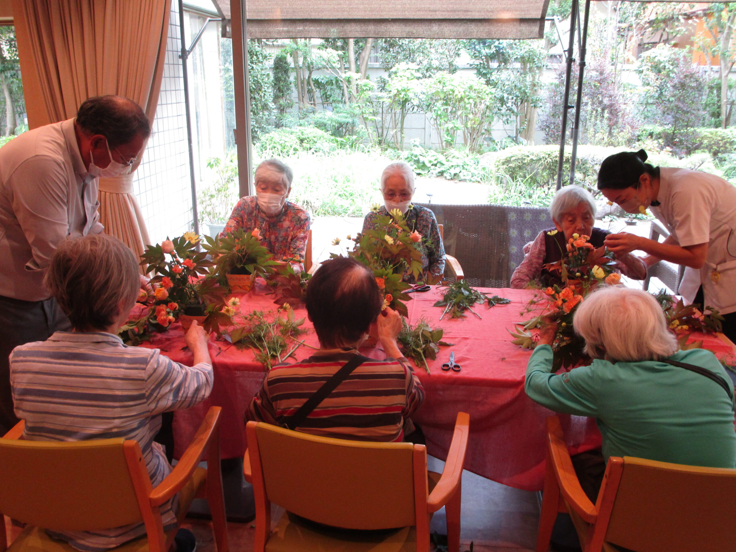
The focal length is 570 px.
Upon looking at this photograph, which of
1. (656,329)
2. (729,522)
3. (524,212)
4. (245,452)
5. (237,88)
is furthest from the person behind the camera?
(237,88)

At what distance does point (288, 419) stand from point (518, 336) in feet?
3.19

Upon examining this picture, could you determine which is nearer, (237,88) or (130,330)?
(130,330)

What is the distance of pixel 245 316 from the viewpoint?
2.27 m

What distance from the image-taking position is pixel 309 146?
4.62m

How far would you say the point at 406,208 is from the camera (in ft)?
10.6

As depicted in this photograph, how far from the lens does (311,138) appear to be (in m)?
4.60

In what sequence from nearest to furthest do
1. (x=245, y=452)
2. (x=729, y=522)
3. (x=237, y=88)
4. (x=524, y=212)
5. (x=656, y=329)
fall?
(x=729, y=522)
(x=656, y=329)
(x=245, y=452)
(x=524, y=212)
(x=237, y=88)

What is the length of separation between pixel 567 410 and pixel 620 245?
102cm

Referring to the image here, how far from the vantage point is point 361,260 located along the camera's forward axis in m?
2.33

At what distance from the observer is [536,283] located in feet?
9.29

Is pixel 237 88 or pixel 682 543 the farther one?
pixel 237 88

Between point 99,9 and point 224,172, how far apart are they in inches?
56.3

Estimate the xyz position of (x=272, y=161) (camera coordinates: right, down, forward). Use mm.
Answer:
(-549, -662, 3297)

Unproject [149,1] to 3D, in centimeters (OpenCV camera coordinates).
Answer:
(-149, -188, 390)

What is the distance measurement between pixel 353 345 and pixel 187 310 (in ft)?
2.70

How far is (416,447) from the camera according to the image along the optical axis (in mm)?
1250

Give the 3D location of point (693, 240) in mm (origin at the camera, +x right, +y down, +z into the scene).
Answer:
(1356, -149, 2377)

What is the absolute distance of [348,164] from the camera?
4637mm

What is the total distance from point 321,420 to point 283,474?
168 mm

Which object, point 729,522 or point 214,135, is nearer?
point 729,522

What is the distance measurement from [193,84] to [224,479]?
3389mm

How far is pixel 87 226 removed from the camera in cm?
236
